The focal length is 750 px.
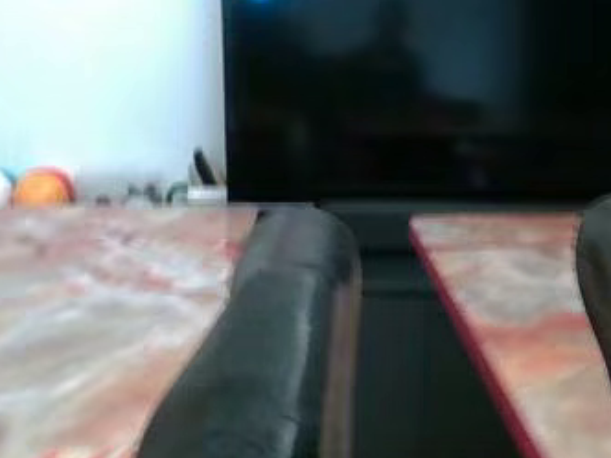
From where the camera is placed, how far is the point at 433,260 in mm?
743

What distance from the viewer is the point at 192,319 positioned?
563mm

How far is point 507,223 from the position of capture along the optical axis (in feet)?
2.869

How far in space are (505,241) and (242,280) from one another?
0.751 m

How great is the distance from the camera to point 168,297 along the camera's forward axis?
0.608 meters

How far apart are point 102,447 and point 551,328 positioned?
0.343 meters

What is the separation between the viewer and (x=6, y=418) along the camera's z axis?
423mm

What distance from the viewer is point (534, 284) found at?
0.662m

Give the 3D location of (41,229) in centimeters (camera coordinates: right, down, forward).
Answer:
(-28.1, 0.1, 82.5)

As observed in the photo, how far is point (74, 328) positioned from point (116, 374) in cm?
9.0

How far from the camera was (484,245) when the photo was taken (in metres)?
0.791

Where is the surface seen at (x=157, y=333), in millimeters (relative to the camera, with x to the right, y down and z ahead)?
(-105, 75, 537)

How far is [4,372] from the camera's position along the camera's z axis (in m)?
0.479

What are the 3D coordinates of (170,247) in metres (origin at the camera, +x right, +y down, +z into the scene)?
(-0.133, 0.019, 0.751)

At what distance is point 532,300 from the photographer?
0.619 m
